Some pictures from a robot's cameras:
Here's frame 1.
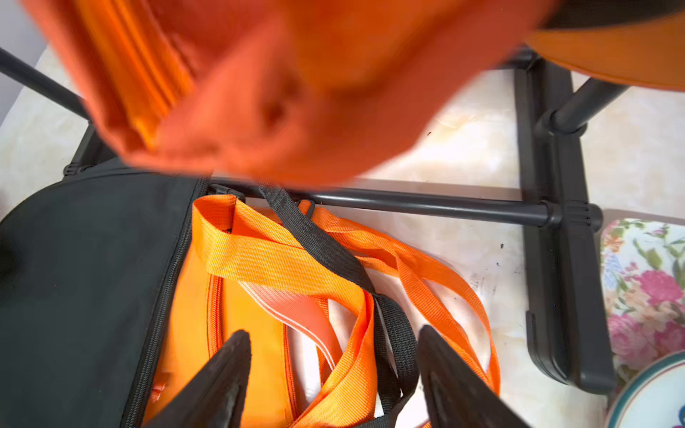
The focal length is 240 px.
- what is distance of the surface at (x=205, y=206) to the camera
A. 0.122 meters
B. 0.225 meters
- B
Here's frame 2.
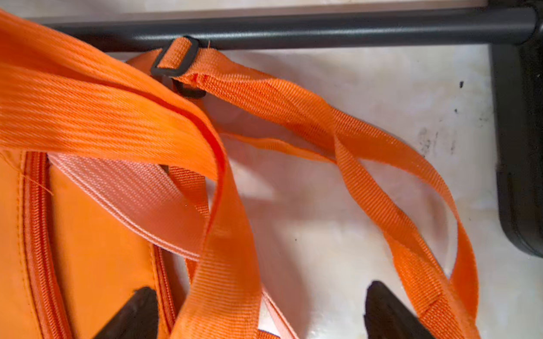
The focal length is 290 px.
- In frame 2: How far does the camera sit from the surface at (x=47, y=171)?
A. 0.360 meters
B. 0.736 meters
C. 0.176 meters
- C
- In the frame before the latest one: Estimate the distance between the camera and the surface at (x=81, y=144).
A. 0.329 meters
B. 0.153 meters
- A
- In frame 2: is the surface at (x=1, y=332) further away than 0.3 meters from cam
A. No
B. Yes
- A
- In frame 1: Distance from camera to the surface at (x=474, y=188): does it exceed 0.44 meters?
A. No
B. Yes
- A
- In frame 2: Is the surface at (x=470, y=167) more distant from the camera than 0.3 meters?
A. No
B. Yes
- A
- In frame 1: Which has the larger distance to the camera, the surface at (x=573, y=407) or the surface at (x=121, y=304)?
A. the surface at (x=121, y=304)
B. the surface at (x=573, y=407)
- A
